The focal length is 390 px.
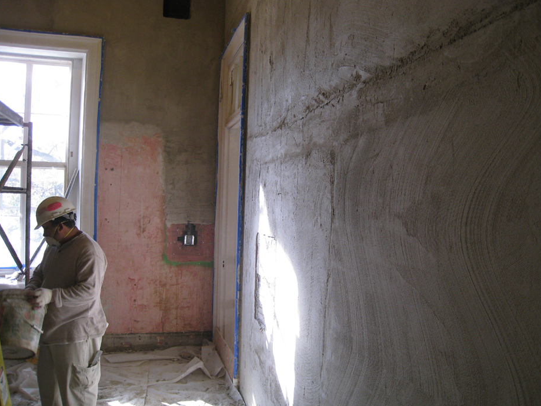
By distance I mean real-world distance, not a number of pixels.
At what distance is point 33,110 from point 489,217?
13.7 ft

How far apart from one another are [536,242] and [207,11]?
4.01 m

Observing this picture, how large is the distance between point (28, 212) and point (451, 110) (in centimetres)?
350

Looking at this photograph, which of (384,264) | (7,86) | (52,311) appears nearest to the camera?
(384,264)

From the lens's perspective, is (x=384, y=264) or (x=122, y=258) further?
(x=122, y=258)

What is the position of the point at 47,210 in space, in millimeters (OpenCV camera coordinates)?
(-1348, 47, 2342)

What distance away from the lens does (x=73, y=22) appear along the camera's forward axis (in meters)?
3.70

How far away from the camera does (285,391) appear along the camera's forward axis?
1.85 m

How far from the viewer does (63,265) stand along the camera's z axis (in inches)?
92.2

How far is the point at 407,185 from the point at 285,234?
39.1 inches

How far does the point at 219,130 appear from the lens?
155 inches

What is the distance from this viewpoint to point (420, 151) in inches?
37.4

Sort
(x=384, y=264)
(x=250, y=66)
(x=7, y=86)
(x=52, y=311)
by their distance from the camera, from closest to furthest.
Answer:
(x=384, y=264)
(x=52, y=311)
(x=250, y=66)
(x=7, y=86)

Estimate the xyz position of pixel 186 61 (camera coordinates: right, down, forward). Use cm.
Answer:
(-86, -144, 393)

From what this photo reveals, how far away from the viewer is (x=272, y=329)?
6.84ft

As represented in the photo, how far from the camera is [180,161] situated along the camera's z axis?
3.94 metres

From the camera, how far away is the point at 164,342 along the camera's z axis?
12.9ft

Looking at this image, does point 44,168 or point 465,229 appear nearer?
point 465,229

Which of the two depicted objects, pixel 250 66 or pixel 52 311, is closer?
pixel 52 311

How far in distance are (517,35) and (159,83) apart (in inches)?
144

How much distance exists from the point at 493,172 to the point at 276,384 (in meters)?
1.65

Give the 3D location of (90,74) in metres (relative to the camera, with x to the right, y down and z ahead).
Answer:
(-1.73, -1.23, 3.71)

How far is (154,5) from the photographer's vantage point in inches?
152
